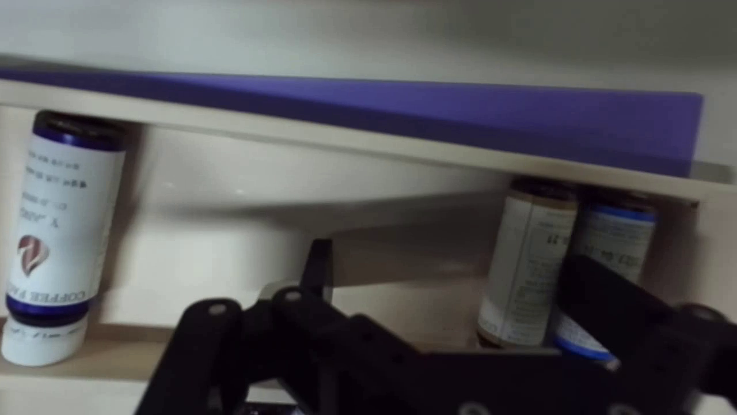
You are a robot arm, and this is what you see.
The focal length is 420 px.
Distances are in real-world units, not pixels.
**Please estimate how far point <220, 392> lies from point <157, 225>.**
About 8.4 centimeters.

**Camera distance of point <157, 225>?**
Roughly 15.0 centimeters.

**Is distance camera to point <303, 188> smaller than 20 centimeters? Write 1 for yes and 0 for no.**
1

